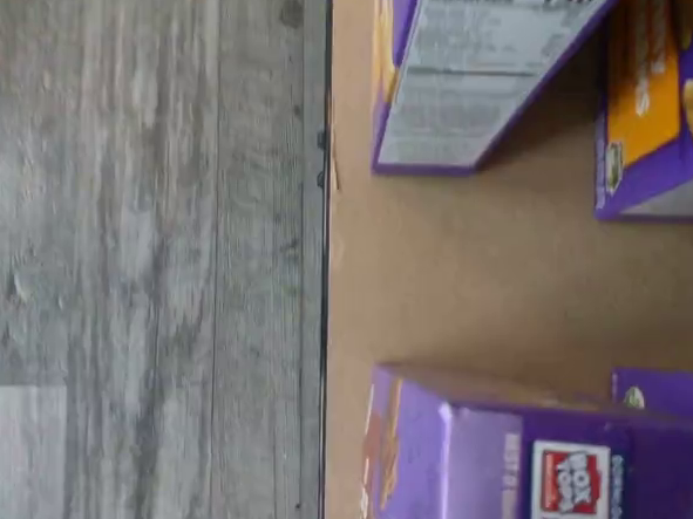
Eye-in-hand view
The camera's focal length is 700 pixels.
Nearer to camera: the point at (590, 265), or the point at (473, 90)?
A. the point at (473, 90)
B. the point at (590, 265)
A
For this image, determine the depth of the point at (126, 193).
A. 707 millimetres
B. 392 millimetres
B
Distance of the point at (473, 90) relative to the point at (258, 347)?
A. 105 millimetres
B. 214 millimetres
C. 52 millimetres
B
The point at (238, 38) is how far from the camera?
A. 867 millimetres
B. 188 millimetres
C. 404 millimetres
C
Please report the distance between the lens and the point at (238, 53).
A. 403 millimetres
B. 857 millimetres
A
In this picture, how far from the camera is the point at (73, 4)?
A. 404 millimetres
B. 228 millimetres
A
